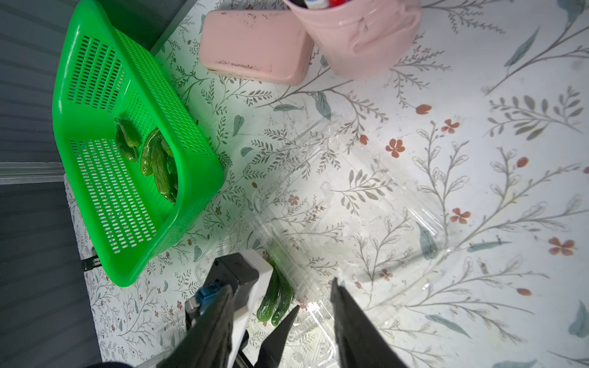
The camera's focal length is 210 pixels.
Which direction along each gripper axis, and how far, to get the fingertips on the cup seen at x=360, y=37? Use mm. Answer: 52 millimeters to the right, 107 millimeters up, 111 millimeters forward
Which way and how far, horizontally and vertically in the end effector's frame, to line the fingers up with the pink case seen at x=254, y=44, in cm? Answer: 3.9 centimeters to the left, 11.3 centimeters up
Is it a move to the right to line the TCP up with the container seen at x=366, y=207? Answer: yes
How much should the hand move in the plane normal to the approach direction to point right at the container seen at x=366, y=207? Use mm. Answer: 87 millimeters to the right, 38 millimeters down
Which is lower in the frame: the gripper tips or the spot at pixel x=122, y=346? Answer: the spot at pixel x=122, y=346
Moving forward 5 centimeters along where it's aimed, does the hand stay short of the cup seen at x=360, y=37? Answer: yes
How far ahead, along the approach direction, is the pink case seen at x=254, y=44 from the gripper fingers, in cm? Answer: 22.7 centimeters
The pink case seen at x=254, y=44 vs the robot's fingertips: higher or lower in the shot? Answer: higher
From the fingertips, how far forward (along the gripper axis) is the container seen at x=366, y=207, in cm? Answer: 12.8 centimeters
